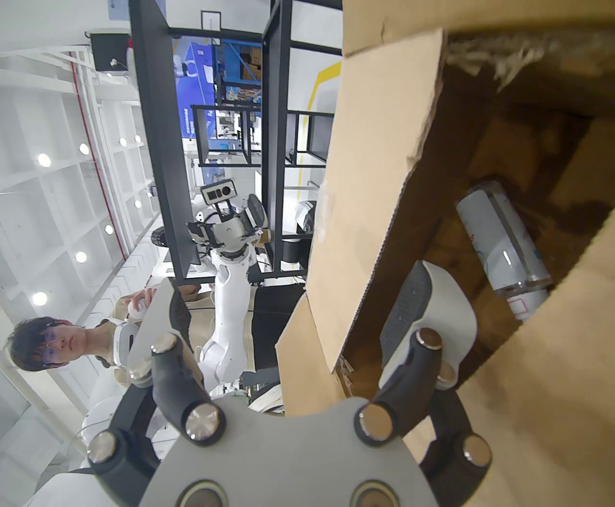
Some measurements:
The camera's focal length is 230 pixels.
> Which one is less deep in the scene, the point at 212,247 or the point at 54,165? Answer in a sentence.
Pretty sure it's the point at 212,247.
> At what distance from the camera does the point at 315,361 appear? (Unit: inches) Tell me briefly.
Somewhere near 10.2 in.
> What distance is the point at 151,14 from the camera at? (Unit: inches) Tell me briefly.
20.1 in.
